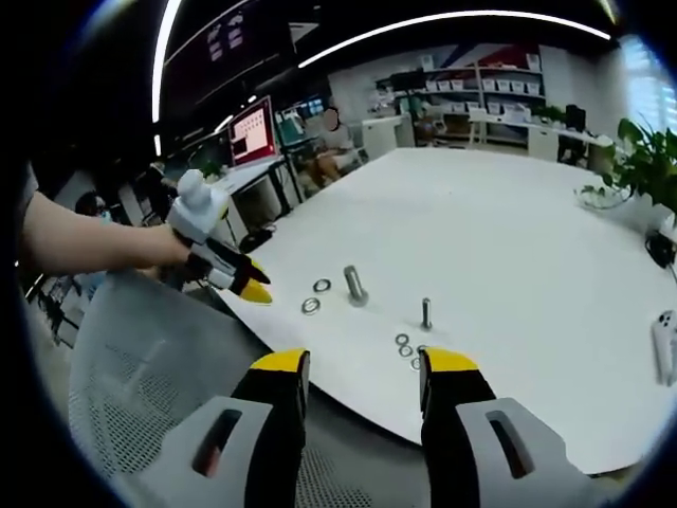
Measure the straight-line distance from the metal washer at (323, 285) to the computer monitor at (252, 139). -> 69.4 cm
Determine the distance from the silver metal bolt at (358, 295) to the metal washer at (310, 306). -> 9.0 cm
